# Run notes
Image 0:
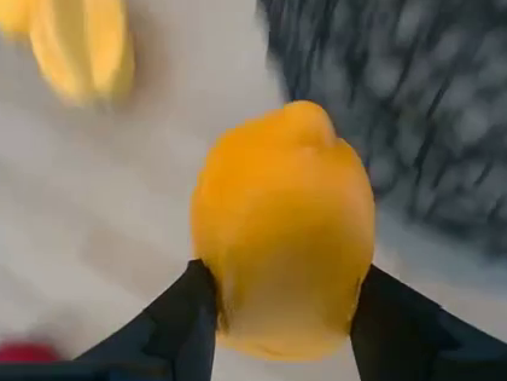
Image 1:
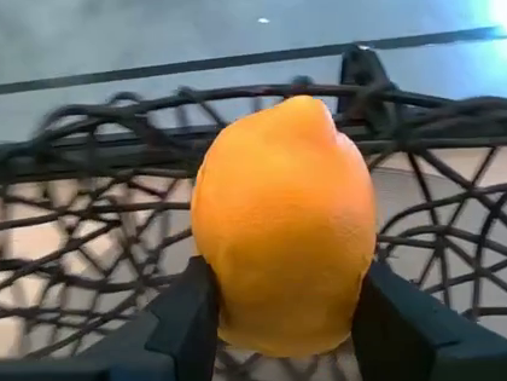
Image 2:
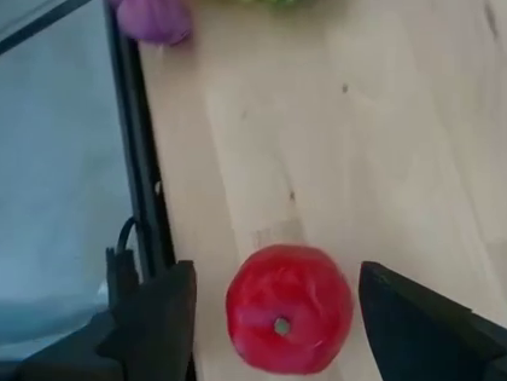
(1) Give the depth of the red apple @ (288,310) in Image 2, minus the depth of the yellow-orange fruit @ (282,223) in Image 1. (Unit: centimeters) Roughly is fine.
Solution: 10
